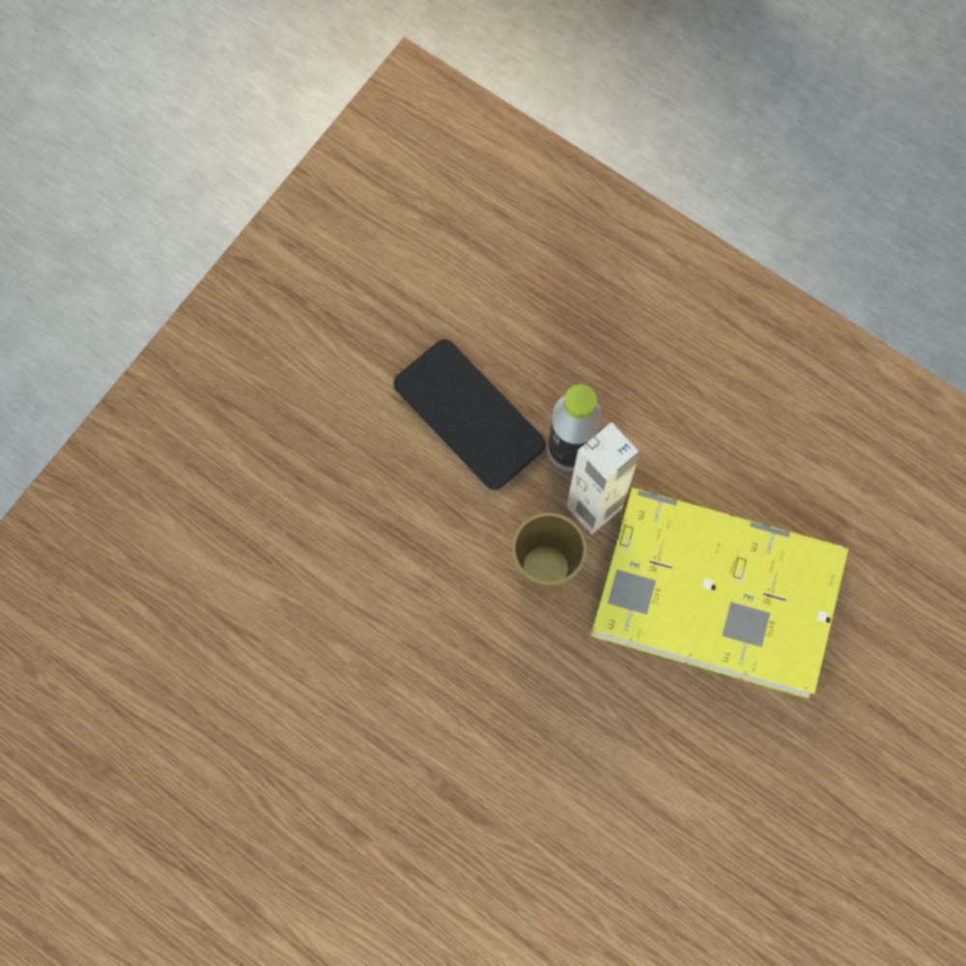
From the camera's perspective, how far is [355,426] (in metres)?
1.709

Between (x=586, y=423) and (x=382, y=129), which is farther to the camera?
(x=382, y=129)

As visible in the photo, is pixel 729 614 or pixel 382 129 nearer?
pixel 729 614

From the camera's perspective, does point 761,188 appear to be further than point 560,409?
Yes

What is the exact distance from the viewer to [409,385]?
67.49 inches

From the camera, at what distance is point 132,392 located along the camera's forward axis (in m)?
1.717

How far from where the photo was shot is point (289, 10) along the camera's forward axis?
2.831m

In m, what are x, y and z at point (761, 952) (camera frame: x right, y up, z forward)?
(0.260, -0.439, 1.561)

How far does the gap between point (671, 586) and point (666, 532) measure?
0.180 feet

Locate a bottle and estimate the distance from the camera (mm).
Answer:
(573, 425), 1584 mm

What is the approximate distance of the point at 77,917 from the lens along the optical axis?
5.128 feet

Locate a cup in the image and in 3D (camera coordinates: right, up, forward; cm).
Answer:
[549, 551], at (6.6, -6.8, 166.9)

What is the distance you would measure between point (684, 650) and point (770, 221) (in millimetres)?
1285

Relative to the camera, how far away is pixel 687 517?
165.6cm

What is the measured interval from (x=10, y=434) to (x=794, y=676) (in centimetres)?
145.8

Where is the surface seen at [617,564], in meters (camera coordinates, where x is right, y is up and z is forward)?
(0.132, -0.080, 1.641)

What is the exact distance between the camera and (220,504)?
5.522ft

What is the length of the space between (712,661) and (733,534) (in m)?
0.129

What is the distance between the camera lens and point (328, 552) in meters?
1.670
